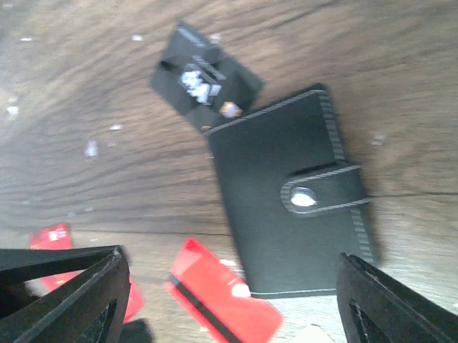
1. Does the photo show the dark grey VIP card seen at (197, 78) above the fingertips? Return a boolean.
True.
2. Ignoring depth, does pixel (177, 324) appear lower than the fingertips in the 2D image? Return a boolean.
True.
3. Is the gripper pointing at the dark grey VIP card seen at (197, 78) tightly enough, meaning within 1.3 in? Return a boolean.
False
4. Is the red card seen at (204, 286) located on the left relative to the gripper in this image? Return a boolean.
True
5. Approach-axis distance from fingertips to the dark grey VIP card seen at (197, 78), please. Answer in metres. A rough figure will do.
Depth-wise, along the approach, the dark grey VIP card seen at (197, 78) lies in front of the fingers by 0.13 m.
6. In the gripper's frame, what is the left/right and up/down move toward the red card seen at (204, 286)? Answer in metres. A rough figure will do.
The alignment correction needed for the red card seen at (204, 286) in the tool frame is 0.02 m left and 0.09 m down.
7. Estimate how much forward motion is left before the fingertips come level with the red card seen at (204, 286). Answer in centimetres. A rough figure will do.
The forward offset of the red card seen at (204, 286) from the gripper's fingertips along the approach axis is 8 cm.
